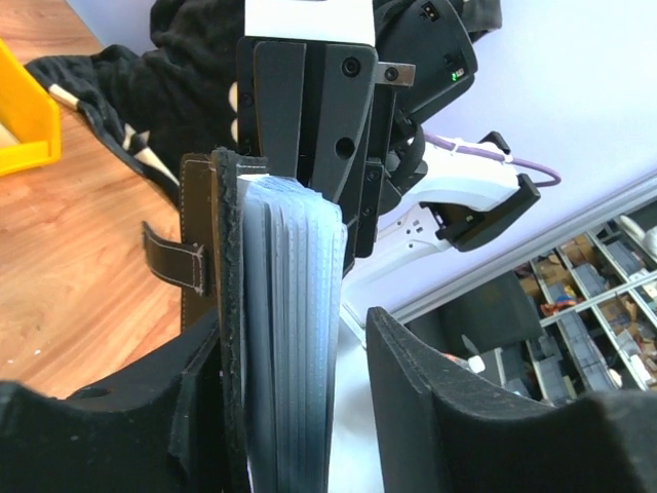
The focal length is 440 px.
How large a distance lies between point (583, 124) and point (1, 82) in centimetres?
86.3

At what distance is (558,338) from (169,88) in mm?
5349

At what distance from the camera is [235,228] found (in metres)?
0.09

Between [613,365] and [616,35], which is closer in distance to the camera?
[616,35]

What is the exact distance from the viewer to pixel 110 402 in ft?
0.20

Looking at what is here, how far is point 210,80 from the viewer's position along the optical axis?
629 mm

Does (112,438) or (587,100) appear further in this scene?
(587,100)

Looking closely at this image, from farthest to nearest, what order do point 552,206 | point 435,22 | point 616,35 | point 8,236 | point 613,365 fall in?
point 613,365 → point 552,206 → point 616,35 → point 8,236 → point 435,22

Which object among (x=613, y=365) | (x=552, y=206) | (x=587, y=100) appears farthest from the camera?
(x=613, y=365)

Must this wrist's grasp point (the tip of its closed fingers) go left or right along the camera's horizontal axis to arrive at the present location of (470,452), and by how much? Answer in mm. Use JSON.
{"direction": "right", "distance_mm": 24}

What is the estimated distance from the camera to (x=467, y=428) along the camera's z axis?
5.6 centimetres

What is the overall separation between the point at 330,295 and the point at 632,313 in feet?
18.57

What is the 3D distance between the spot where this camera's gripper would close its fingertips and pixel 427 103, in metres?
0.18

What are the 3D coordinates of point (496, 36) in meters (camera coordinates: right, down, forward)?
(0.274, -0.344, 0.737)

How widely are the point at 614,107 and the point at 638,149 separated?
8.7cm

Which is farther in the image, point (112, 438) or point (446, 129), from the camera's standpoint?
point (446, 129)

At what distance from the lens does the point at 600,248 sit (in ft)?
17.76

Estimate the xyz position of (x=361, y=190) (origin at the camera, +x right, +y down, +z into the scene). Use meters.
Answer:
(0.015, -0.026, 0.210)

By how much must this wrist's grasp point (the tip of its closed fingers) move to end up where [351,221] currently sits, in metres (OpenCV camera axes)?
(0.018, -0.032, 0.063)

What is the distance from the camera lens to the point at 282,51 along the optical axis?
17.9cm

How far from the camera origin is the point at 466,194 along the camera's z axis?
0.46m

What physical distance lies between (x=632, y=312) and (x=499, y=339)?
10.004 feet

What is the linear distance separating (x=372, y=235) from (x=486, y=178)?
0.27m

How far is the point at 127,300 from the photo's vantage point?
546 mm

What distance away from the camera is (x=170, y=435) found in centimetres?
6.9

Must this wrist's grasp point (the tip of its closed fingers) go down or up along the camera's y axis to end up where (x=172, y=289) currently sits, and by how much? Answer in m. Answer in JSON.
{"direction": "down", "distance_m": 0.040}

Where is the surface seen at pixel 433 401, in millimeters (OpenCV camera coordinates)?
(17, 25, 71)
